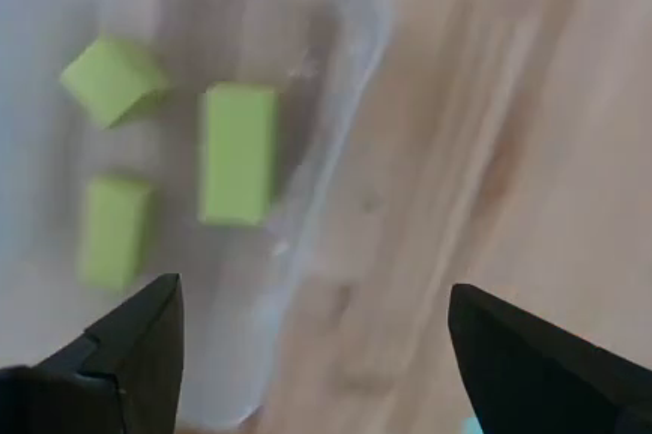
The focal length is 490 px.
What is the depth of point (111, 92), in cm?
21.6
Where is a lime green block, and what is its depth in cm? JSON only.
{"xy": [116, 81], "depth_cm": 21.4}
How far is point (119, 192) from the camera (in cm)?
24.7
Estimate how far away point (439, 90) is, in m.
0.236
